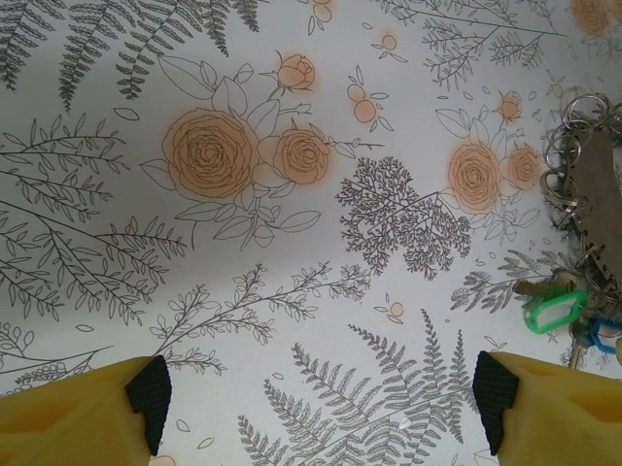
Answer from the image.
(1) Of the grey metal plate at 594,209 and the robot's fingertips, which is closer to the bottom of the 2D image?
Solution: The robot's fingertips
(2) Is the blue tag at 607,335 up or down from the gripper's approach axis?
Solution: Down
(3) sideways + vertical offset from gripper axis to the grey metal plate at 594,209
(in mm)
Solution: 186 millimetres to the right, 24 millimetres down
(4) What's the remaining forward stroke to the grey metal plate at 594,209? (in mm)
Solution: Around 166 millimetres
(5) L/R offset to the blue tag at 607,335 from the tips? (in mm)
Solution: 196 millimetres to the right
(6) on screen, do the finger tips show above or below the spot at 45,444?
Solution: Above
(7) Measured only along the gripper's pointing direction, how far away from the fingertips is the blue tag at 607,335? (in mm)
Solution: Around 129 millimetres
